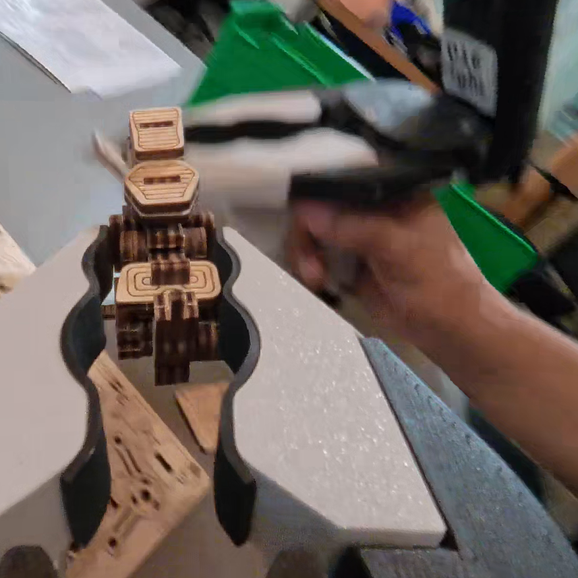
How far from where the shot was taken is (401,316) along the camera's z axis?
1.022 ft

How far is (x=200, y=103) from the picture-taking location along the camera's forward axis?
1.337 ft

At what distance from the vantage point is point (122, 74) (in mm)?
431

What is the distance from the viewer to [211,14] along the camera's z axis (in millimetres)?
3336

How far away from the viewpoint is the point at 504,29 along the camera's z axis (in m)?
0.230

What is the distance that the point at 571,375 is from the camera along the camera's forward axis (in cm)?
33.0

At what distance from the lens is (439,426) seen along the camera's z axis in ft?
0.278

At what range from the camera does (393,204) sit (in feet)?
0.769

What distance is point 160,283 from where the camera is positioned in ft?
0.385
